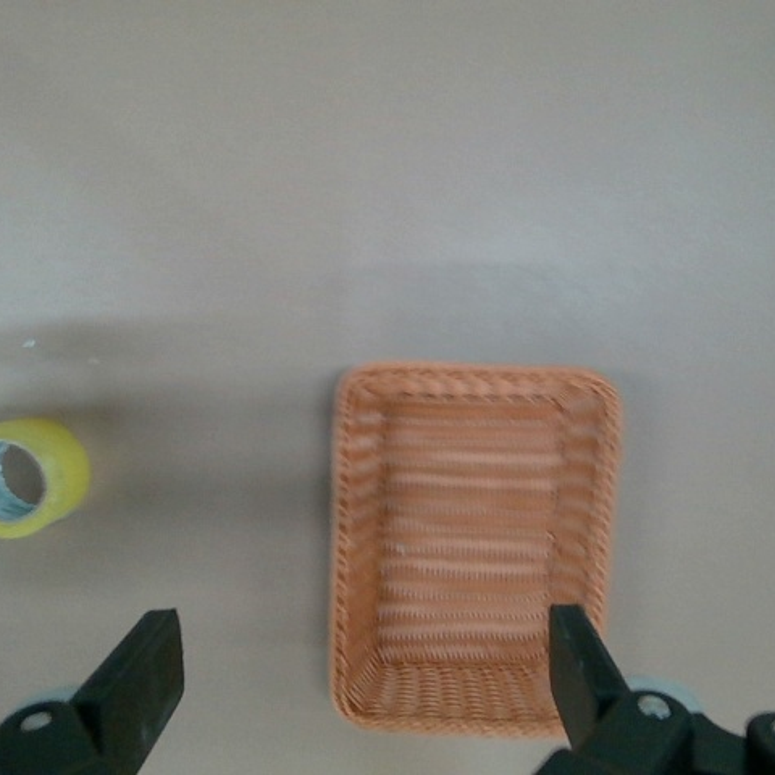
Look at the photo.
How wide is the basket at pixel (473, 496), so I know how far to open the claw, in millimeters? 239 millimeters.
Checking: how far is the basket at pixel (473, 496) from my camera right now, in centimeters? 59.5 centimeters.
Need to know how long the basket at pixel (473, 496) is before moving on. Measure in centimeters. 33.5 centimeters.
